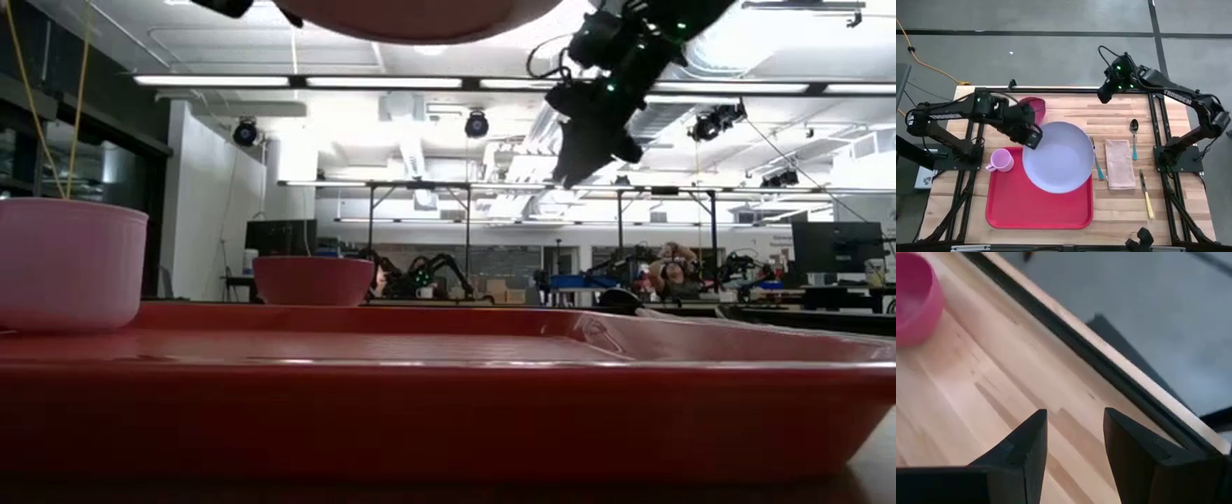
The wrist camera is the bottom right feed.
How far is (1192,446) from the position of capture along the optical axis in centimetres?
27.7

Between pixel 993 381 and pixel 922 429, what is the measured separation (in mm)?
119

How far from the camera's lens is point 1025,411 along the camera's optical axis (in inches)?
12.40

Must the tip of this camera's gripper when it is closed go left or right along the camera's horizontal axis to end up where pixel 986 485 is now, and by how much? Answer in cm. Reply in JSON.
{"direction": "left", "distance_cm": 1.7}

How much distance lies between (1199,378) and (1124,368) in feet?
3.721

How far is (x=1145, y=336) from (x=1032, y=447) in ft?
4.603

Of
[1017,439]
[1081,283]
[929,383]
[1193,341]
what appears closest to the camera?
[1017,439]

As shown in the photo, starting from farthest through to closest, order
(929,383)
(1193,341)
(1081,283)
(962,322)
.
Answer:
(1081,283), (1193,341), (962,322), (929,383)

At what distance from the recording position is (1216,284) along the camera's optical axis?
59.08 inches

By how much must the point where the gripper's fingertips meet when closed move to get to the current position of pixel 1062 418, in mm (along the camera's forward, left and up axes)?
(200, 8, -37)

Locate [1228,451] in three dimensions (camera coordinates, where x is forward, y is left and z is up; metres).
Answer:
(0.275, -0.193, -0.087)

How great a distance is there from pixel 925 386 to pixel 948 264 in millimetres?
250

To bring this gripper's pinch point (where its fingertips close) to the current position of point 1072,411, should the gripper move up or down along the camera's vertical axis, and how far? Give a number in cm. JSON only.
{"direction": "down", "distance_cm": 2.8}

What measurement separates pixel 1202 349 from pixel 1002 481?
1511mm

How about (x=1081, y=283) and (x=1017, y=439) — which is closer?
(x=1017, y=439)

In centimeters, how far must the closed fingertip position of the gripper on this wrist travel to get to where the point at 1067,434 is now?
20.1

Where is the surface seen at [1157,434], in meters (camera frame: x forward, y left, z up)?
(0.074, -0.030, -0.018)

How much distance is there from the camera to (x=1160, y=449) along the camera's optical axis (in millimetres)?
66

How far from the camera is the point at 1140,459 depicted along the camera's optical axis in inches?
2.68

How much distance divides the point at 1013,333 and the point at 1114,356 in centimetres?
16.1

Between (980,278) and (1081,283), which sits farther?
(1081,283)

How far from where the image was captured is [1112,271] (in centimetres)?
155.1

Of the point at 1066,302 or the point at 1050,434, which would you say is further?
the point at 1066,302

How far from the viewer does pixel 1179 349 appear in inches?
51.89

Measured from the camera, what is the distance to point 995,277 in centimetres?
40.4

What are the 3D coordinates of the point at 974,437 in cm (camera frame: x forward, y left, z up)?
(30.3, 12.3, -8.2)

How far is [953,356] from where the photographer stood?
0.351 m
